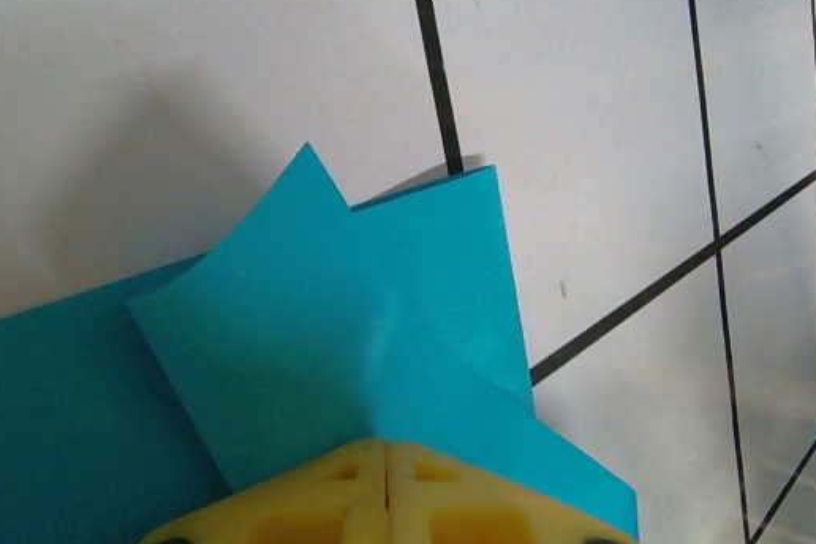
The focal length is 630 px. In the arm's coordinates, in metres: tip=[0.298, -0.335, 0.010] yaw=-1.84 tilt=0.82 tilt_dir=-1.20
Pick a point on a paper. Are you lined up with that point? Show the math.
Paper: pixel (340, 321)
Where the gripper would land if lowered vertically: (365, 468)
Error right in the image ≈ -0.010 m
Error up in the image ≈ 0.024 m
Image right, in the arm's axes = (cos(yaw), sin(yaw)) = (cos(-1.84), sin(-1.84)) = (-0.266, -0.964)
Image up, in the arm's axes = (-sin(yaw), cos(yaw)) = (0.964, -0.266)
Move = error right × image right + error up × image up = -0.010 × (-0.266, -0.964) + 0.024 × (0.964, -0.266) = (0.026, 0.003) m
New position = tip + move = (0.298, -0.335) + (0.026, 0.003) = (0.324, -0.332) m
Length of the move = √(0.026² + 0.003²) = 0.026 m
Lined up (within 0.02 m)? 0.026 ≥ 0.02, so no
